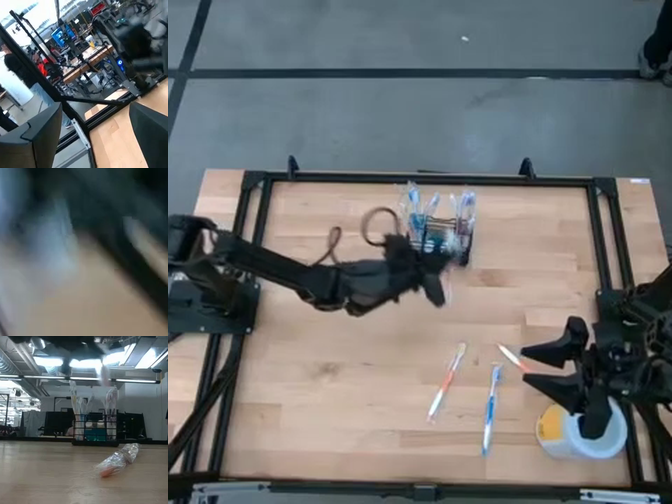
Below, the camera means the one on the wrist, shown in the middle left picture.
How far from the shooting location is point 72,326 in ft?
1.461

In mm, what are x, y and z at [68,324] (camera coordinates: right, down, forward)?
(-16, 87, 445)

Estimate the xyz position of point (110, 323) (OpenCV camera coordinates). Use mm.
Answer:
(35, 94, 479)

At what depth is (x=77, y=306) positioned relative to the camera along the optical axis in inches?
18.78

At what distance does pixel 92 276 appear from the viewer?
54.6cm

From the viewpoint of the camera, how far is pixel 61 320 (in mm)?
447

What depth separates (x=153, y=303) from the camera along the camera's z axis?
1.838 ft

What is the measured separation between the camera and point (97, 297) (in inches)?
20.12

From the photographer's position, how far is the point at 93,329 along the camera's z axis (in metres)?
0.456

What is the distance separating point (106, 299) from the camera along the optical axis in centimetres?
51.5

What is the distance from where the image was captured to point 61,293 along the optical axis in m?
0.485
